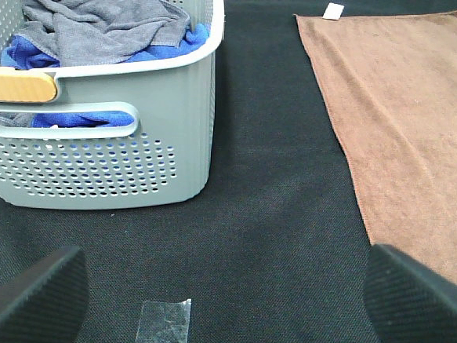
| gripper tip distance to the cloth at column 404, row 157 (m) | 0.427 |
